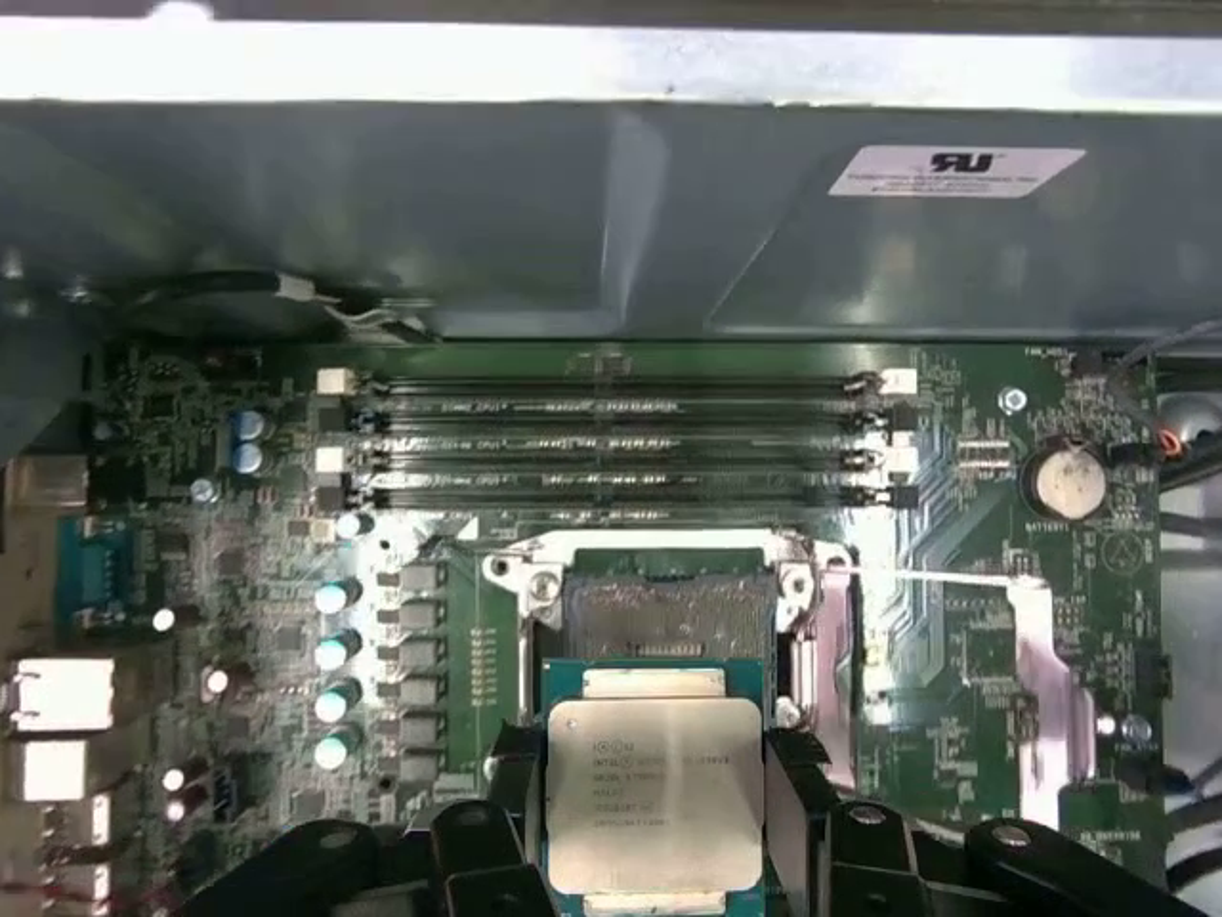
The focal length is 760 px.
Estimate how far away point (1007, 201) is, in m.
0.114
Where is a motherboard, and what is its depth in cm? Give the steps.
Position in the image: (363, 543)
Endpoints: (58, 625), (1158, 600)
Span in pixels = √((1158 - 58)² + (625 - 600)²) = 1100 px
Real span ≈ 30.5 cm
Distance = focal length · real span / span in pixels = 760 · 30.5 / 1100 = 21.1 cm
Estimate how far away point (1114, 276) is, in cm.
15.4
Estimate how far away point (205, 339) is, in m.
0.205
